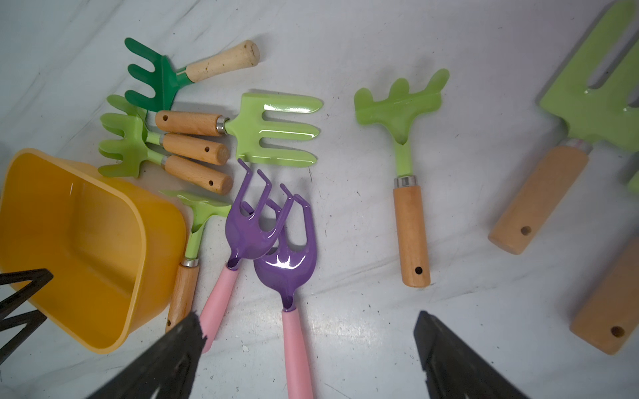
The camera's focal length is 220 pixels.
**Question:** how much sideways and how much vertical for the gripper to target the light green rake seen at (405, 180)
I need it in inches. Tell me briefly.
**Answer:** 3.1 inches right and 0.7 inches up in the gripper frame.

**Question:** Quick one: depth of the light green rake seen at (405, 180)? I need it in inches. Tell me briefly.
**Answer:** Approximately 7.5 inches.

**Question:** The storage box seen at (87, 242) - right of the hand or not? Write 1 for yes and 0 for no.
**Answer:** 0

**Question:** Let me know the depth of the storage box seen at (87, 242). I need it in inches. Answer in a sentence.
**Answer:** It's roughly 12.9 inches from the lens.

